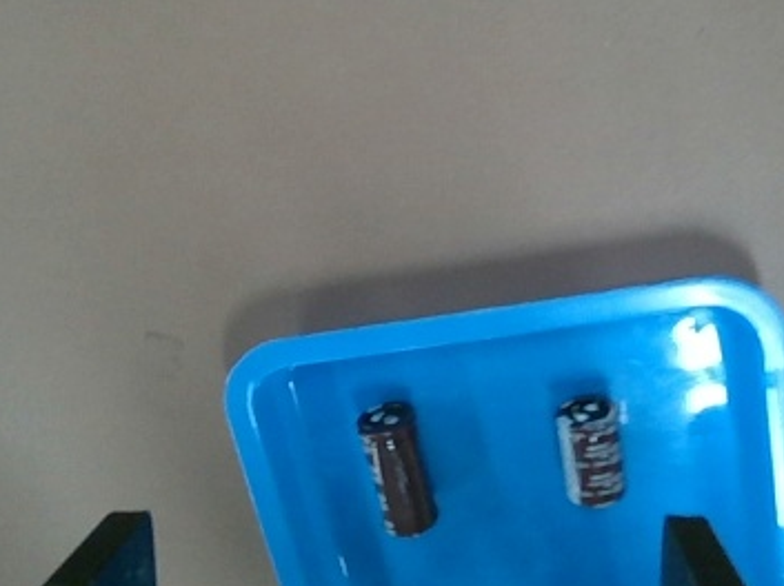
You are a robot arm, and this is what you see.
the tray seen at [267, 429] horizontal offset from tool tip: left by 3.4 inches
forward gripper travel left to the tray seen at [267, 429]: 9.9 inches
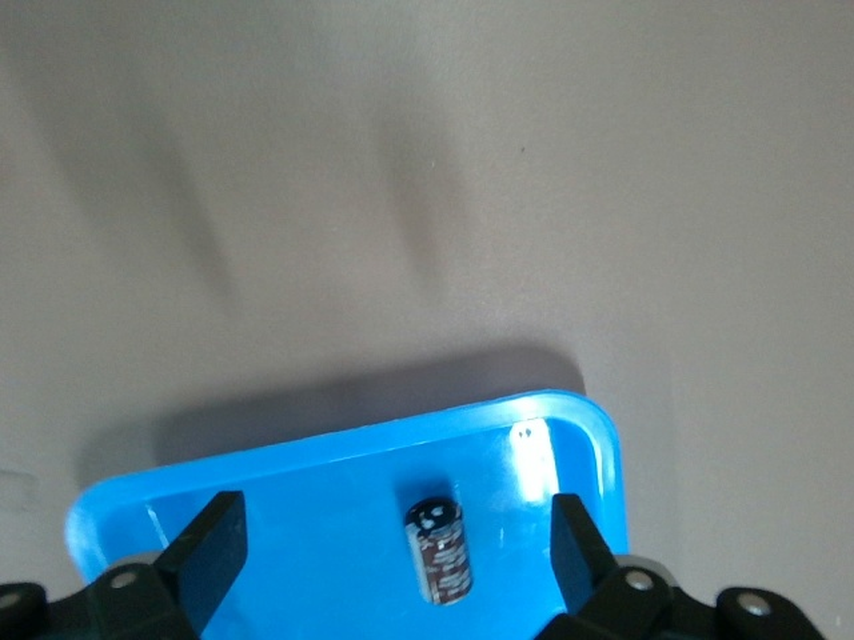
the dark capacitor horizontal offset from tool tip: right by 0.6 inches
forward gripper travel left to the dark capacitor: 3.3 inches
